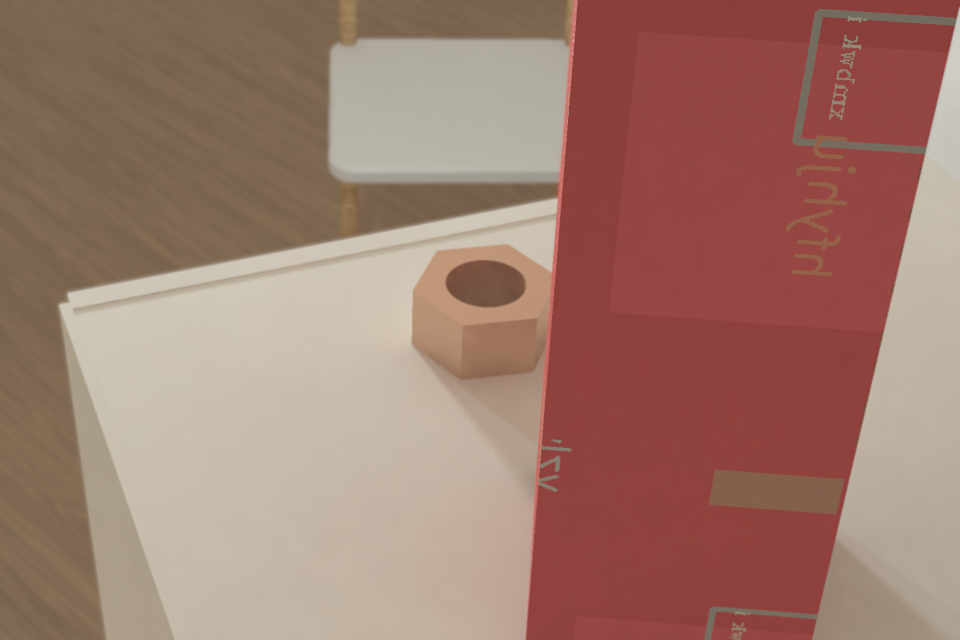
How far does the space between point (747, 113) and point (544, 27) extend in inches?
142.24

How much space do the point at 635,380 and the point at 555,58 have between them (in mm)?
2467

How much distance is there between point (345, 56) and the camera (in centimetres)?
275.4

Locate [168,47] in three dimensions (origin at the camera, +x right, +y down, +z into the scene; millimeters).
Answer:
(-697, -610, 3717)

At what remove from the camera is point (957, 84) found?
1.131 metres

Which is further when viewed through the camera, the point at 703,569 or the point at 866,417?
the point at 866,417

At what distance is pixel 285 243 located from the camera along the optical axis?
3121 millimetres

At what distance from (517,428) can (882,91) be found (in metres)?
0.192

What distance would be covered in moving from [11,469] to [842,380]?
239.9 cm

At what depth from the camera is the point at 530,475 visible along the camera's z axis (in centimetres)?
45.8

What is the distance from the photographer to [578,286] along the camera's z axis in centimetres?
33.9

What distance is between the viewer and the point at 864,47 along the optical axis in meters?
0.303

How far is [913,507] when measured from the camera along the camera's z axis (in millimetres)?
454

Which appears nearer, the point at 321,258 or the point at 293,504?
the point at 293,504

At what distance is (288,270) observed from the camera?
53.1 centimetres

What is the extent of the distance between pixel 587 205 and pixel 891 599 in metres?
0.160

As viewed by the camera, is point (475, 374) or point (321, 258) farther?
point (321, 258)

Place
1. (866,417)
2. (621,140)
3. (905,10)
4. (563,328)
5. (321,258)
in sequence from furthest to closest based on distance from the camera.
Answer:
(321,258)
(866,417)
(563,328)
(621,140)
(905,10)

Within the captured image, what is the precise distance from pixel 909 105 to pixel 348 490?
20.2 cm

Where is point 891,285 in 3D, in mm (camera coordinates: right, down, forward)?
(83, -7, 334)

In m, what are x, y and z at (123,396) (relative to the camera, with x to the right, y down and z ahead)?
(-0.103, 0.022, 0.478)

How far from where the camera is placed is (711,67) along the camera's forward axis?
30.7 centimetres

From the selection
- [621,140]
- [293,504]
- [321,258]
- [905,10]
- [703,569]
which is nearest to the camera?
[905,10]
